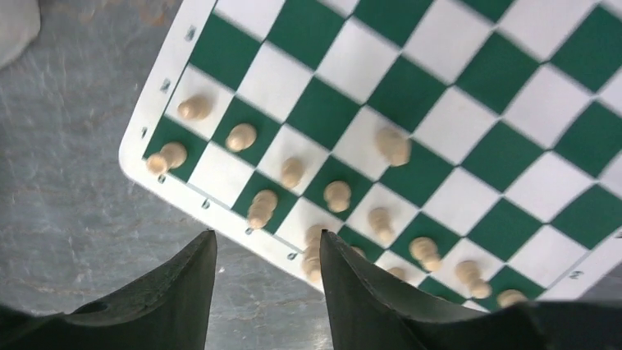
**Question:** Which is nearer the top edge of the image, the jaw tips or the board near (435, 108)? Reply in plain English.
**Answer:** The board near (435, 108) is nearer the top of the image than the jaw tips.

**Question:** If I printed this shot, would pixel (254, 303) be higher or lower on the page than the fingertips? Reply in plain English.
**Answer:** Pixel (254, 303) is lower in the shot.

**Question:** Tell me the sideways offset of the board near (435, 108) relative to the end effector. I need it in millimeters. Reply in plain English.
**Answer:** The arm's lateral step to align the jaws with the board near (435, 108) is 104 mm to the right.

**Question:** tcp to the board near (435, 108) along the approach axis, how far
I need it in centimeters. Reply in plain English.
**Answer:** Counting only the direction the gripper points, the board near (435, 108) is ahead of the jaw tips by 10.0 cm.

